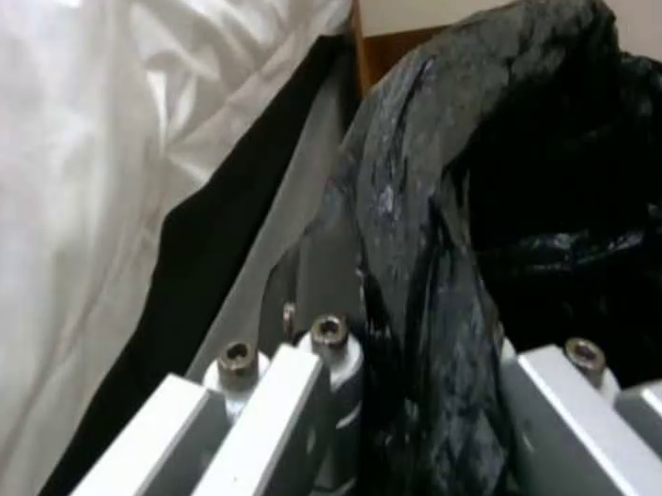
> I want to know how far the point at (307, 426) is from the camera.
82 mm
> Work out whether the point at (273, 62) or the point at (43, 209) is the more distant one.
the point at (273, 62)
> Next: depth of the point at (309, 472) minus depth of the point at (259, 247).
-583 mm
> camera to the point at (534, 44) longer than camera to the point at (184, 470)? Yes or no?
yes
